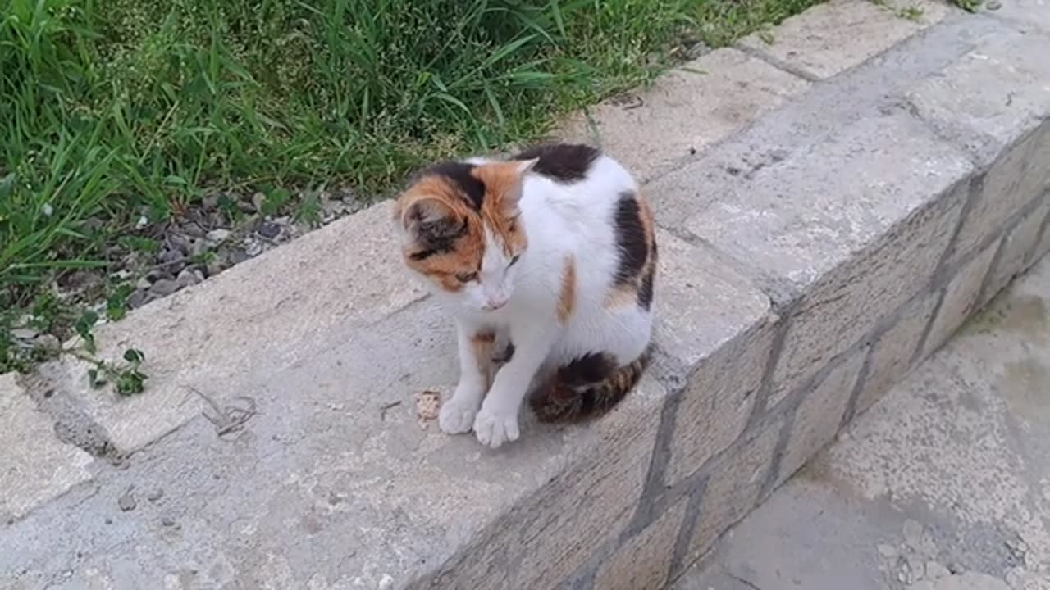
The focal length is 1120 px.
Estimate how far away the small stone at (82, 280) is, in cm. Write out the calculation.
Edges: (58, 283), (101, 275)
Actual span ≈ 6.9 cm
Apparent span = √((101 - 58)² + (283 - 275)²) = 44 px
Distance from the camera = focal length × actual span / apparent span = 1120 × 6.9 / 44 = 175.6 cm
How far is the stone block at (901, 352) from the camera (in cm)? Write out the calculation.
Edges: (938, 292), (855, 412)
Actual span ≈ 31.0 cm
Apparent span = √((938 - 855)² + (412 - 292)²) = 146 px
Distance from the camera = focal length × actual span / apparent span = 1120 × 31.0 / 146 = 237.8 cm
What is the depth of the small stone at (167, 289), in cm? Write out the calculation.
Edges: (151, 293), (177, 281)
Actual span ≈ 4.5 cm
Apparent span = √((177 - 151)² + (293 - 281)²) = 29 px
Distance from the camera = focal length × actual span / apparent span = 1120 × 4.5 / 29 = 173.8 cm
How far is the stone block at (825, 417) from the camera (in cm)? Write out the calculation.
Edges: (859, 349), (777, 485)
Actual span ≈ 31.6 cm
Apparent span = √((859 - 777)² + (485 - 349)²) = 159 px
Distance from the camera = focal length × actual span / apparent span = 1120 × 31.6 / 159 = 222.6 cm
